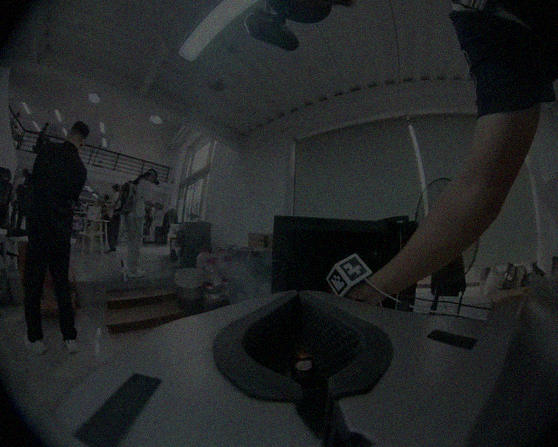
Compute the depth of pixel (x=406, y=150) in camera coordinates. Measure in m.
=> Estimated at 1.32m.
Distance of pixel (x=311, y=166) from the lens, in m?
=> 2.07m, roughly.
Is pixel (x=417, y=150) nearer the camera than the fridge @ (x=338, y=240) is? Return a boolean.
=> False
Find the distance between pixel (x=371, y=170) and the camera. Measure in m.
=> It's roughly 1.59m from the lens.
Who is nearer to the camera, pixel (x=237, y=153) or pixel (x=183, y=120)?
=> Pixel (x=183, y=120) is nearer.
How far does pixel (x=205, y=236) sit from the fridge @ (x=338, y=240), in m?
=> Looks like 2.69m.
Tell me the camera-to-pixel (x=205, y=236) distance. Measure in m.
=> About 2.60m.
